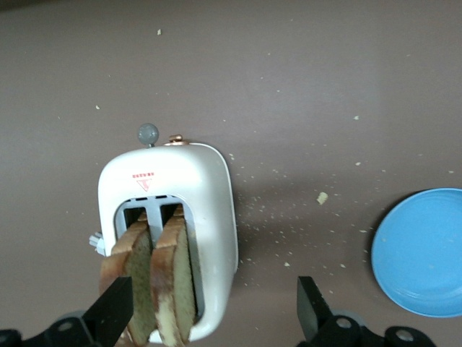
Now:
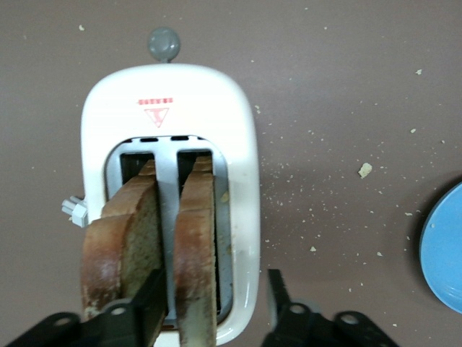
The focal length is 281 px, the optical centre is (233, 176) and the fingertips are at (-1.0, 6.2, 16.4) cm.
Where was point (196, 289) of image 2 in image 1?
[163, 295]
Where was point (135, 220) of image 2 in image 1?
[131, 254]
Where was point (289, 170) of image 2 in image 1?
[261, 202]
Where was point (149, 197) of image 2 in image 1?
[143, 237]
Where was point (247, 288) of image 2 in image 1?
[215, 297]
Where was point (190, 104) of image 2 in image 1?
[165, 175]
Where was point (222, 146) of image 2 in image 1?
[188, 200]
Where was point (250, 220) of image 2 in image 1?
[212, 249]
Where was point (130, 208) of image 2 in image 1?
[128, 247]
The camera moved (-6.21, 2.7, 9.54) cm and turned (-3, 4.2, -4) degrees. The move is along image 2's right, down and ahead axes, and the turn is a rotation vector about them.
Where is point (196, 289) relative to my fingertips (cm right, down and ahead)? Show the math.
Same point in image 1: (163, 295)
Lens distortion: small
Without the rotation = (163, 295) rotated by (3, -4.2, 4) degrees = (135, 275)
Shift in x = 135 - 196 = -61 px
Pixels from centre = 135 - 233 = -98 px
Depth = (focal length * move right - pixels from centre * move ahead) / shift = (281 * (-6.21) - (-98) * 9.54) / (-61) = (-1745.01 - (-934.92)) / (-61) = -810.09 / (-61) = 13.3 cm
Right of the camera = (x - centre x) * depth / focal length = (196 - 233) * 13.3 / 281 = -1.8 cm
Down from the camera = (y - centre y) * depth / focal length = (289 - 176) * 13.3 / 281 = 5.3 cm
From the fingertips = (right, down, depth) - fingertips = (-1.8, 5.3, 13.3) - (-1.0, 6.2, 16.4) = (-0.8, -0.9, -3.1) cm
Would the fingertips close on that exact spot? maybe
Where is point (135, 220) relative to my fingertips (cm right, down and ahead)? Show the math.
Same point in image 1: (131, 254)
Lens distortion: small
Without the rotation = (131, 254) rotated by (3, -4.2, 4) degrees = (104, 232)
Shift in x = 104 - 135 = -31 px
Pixels from centre = 104 - 233 = -129 px
Depth = (focal length * move right - pixels from centre * move ahead) / shift = (281 * (-6.21) - (-129) * 9.54) / (-31) = (-1745.01 - (-1230.66)) / (-31) = -514.35 / (-31) = 16.6 cm
Right of the camera = (x - centre x) * depth / focal length = (135 - 233) * 16.6 / 281 = -5.8 cm
Down from the camera = (y - centre y) * depth / focal length = (220 - 176) * 16.6 / 281 = 2.6 cm
From the fingertips = (right, down, depth) - fingertips = (-5.8, 2.6, 16.6) - (-1.0, 6.2, 16.4) = (-4.8, -3.6, 0.2) cm
Would the fingertips close on that exact spot? no
